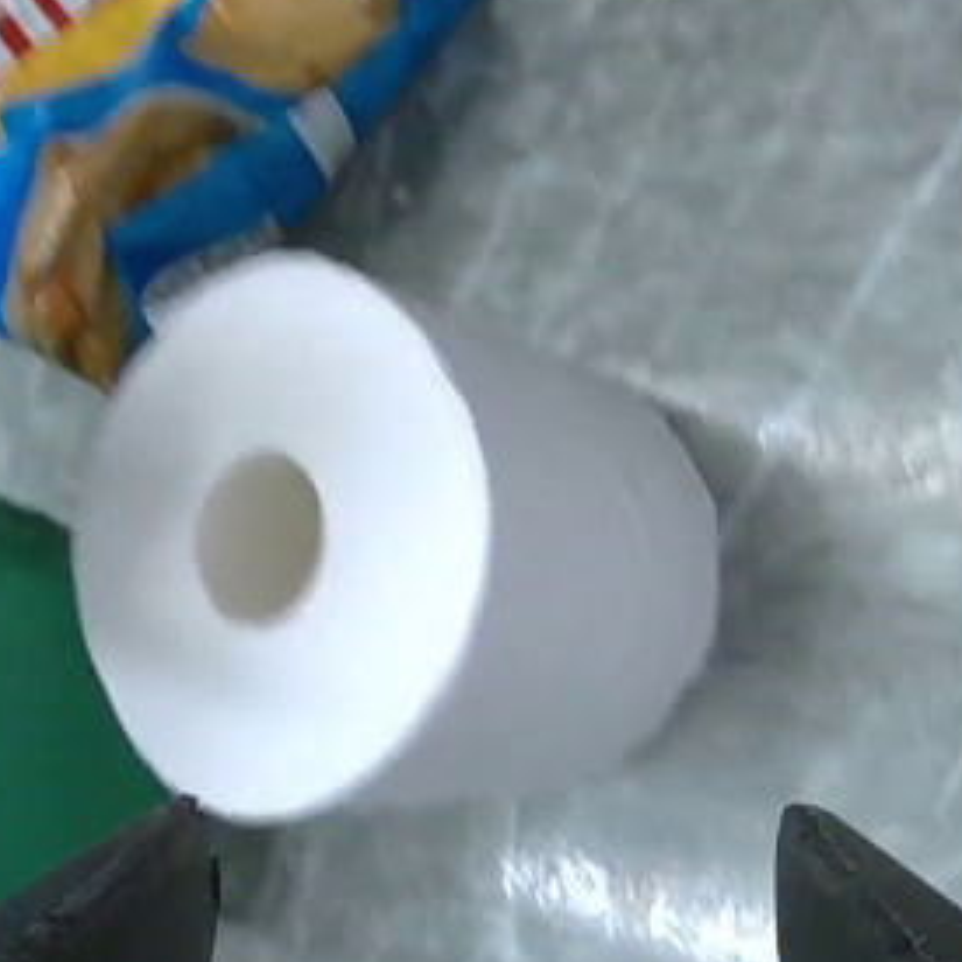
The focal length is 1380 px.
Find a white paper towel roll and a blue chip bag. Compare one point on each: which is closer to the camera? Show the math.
White paper towel roll: pixel (397, 561), depth ≈ 25.8 cm
Blue chip bag: pixel (110, 61), depth ≈ 36.7 cm
Depths: 25.8 < 36.7
Closer to the camera: white paper towel roll
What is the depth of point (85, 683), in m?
0.34
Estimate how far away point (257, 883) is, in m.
0.41
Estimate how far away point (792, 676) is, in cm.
32.3
